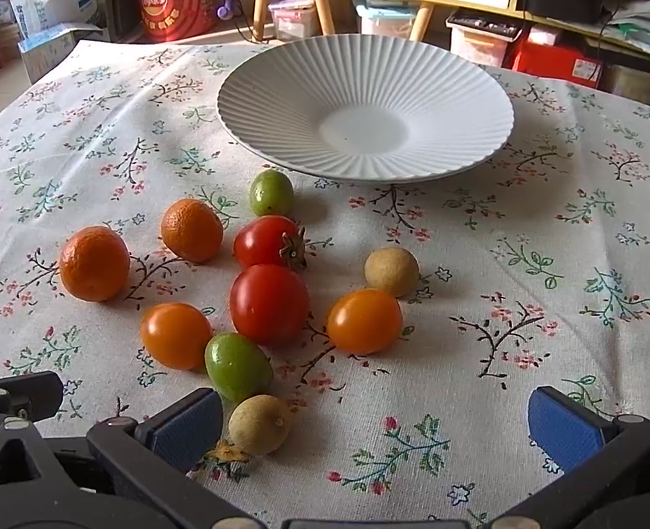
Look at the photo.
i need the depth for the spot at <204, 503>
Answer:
6.2 cm, roughly.
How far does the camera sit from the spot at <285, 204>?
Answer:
Close to 27.1 cm.
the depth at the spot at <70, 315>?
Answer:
Depth: 24.1 cm.
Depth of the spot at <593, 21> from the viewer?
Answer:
Its depth is about 86.6 cm.
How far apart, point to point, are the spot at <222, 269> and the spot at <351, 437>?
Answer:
Estimated: 11.7 cm.
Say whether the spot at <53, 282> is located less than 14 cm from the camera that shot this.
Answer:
nope
